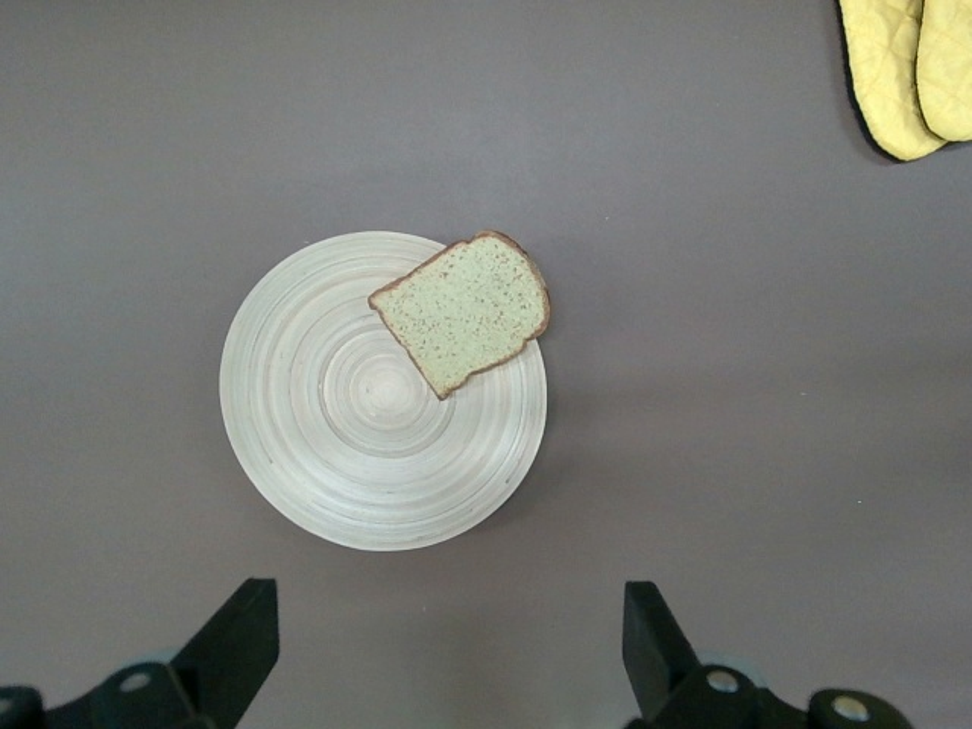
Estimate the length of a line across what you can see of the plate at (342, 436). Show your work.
Physical size: about 29.9 cm
Edge pixels: (263, 278), (490, 513)
Size in the image = sqrt((490 - 263)^2 + (513 - 278)^2) = 327 px
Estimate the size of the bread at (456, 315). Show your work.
Physical size: about 13.9 cm
Edge pixels: (406, 347), (535, 267)
Size in the image = sqrt((535 - 406)^2 + (347 - 267)^2) = 152 px
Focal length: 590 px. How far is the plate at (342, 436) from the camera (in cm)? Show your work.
Distance = focal length * physical size / size in the image = 590 * 29.9 / 327 = 53.9 cm
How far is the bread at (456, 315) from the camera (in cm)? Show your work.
Distance = focal length * physical size / size in the image = 590 * 13.9 / 152 = 54.0 cm
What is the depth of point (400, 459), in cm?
57.5
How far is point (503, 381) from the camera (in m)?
0.545
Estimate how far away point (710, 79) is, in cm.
52.4
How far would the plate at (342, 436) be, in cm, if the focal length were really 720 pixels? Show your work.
Distance = focal length * physical size / size in the image = 720 * 29.9 / 327 = 65.8 cm
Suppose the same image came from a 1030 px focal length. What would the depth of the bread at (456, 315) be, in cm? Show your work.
Distance = focal length * physical size / size in the image = 1030 * 13.9 / 152 = 94.2 cm
